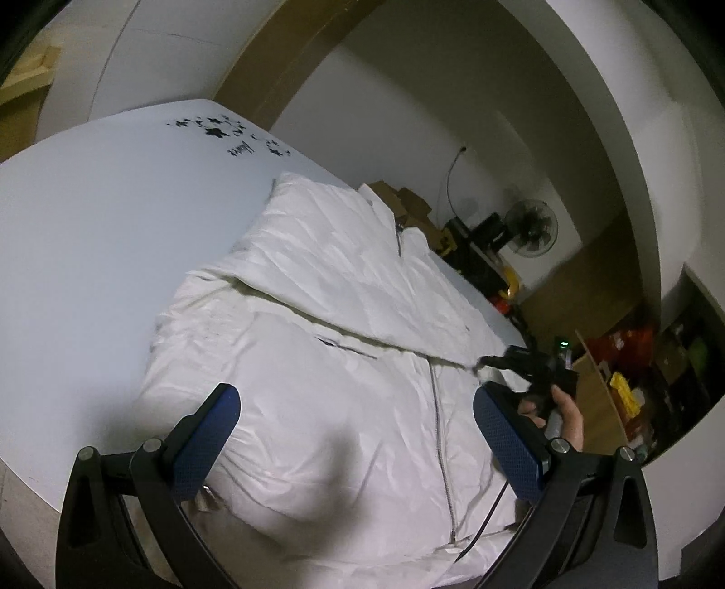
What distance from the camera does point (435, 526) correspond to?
17.0cm

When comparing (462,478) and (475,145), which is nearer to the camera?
(462,478)

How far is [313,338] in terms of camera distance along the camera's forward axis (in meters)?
0.240

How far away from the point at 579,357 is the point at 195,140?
7.385ft

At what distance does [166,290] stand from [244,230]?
147mm

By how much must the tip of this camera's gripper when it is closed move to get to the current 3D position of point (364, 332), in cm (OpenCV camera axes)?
(0.6, -0.6, 15.1)

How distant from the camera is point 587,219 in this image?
1.820 metres

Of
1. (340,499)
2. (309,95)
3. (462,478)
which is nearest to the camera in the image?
(340,499)

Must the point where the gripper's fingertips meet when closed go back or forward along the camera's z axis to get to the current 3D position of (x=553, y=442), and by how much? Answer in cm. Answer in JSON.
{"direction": "back", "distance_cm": 6.9}

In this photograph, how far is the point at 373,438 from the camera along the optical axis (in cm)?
20.1

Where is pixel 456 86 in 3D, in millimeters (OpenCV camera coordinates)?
(640, -1430, 1334)

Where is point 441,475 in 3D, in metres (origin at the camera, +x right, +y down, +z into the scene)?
(0.079, 0.164, 0.221)

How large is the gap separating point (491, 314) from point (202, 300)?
2.810 ft

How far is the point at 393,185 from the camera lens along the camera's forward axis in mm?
1831

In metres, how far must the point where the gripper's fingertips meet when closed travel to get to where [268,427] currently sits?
0.076

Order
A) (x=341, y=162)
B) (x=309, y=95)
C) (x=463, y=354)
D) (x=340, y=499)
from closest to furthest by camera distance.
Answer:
(x=340, y=499), (x=463, y=354), (x=309, y=95), (x=341, y=162)

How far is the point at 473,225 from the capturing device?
1996mm

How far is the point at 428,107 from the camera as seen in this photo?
4.770ft

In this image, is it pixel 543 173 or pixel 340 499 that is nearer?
pixel 340 499

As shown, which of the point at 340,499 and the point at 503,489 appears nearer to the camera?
the point at 340,499

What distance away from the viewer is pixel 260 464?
0.136 meters

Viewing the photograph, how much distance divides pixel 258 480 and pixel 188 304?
0.446 ft

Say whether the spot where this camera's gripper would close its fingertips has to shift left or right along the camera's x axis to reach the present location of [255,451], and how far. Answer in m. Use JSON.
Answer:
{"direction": "left", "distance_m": 0.061}

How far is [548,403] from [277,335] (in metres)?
0.326

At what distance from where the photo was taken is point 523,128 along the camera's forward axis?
1450mm

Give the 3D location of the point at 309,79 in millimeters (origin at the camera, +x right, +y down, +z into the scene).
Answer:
(-316, -1445, 1341)

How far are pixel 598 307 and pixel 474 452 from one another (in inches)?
89.57
